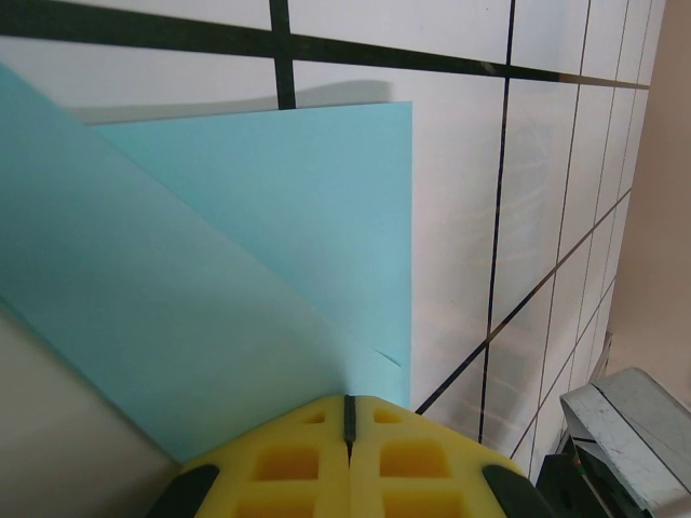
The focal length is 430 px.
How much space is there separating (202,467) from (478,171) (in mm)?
114

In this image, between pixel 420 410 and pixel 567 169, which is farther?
pixel 567 169

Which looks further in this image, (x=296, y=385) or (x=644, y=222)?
(x=644, y=222)

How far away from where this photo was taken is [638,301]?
1.778 feet

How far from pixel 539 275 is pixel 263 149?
0.190 metres

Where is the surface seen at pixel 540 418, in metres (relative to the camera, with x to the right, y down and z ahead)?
(0.135, 0.107, 0.290)

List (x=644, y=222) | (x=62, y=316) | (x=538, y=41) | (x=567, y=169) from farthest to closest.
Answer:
(x=644, y=222) > (x=567, y=169) > (x=538, y=41) > (x=62, y=316)

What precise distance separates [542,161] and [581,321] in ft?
0.718

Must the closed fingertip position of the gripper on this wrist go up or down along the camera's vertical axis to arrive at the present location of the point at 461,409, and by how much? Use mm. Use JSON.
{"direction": "down", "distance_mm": 23}

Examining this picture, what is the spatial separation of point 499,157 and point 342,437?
0.373ft

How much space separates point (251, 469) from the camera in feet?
0.210

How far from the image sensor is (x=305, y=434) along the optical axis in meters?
0.073

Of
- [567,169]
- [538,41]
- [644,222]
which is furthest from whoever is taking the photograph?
[644,222]

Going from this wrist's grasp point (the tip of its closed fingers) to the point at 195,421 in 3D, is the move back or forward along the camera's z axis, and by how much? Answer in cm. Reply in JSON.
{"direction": "back", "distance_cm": 2.6}

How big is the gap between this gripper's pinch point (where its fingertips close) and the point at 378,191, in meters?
0.050

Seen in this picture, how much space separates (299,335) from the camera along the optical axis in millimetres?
83

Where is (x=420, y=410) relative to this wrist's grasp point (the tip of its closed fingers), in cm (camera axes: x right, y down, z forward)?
(2.3, 1.3, 4.1)

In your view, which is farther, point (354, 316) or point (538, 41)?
point (538, 41)

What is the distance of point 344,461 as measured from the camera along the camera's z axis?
0.065 meters

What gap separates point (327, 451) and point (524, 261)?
15.4cm

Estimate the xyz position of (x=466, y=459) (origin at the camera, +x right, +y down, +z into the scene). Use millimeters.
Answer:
(19, 30, 65)

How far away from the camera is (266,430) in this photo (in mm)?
75

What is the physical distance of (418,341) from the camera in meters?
0.125

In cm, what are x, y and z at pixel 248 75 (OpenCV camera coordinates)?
(-1.4, -2.8, 6.4)

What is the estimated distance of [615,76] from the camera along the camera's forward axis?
0.921ft

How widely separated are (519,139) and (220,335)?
138 mm

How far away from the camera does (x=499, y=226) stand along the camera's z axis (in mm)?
159
